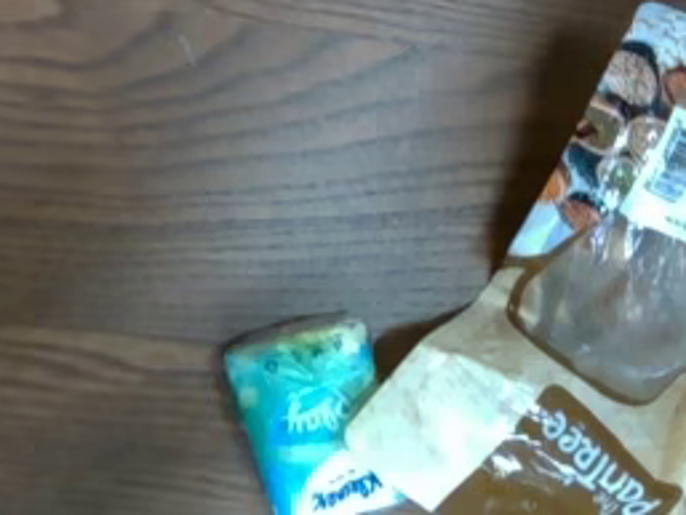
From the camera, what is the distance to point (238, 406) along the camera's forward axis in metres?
0.319

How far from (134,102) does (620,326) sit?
19.8 cm

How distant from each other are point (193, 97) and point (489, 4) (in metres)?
0.122

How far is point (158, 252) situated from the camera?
33.2cm

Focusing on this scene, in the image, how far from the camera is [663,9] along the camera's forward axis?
0.280m

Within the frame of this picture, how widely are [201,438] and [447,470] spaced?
0.321ft

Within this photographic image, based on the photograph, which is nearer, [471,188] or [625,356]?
[625,356]

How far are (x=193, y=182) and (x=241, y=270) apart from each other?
0.123 ft

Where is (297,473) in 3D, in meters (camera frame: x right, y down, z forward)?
(-0.016, 0.079, 0.312)

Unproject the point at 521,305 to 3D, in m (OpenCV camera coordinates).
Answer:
(0.069, 0.019, 0.330)

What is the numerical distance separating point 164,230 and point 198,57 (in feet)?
0.217

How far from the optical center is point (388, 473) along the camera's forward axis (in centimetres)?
30.4

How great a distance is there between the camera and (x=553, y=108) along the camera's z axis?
0.353 meters

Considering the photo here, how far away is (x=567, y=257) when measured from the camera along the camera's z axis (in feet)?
1.017

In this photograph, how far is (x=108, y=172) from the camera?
33.0 cm

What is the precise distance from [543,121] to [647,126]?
7.1 centimetres

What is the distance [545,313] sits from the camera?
32.6 cm

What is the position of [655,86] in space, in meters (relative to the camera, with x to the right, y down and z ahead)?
(0.102, -0.055, 0.283)

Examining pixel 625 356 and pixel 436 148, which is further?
pixel 436 148

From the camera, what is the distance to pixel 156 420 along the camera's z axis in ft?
1.090
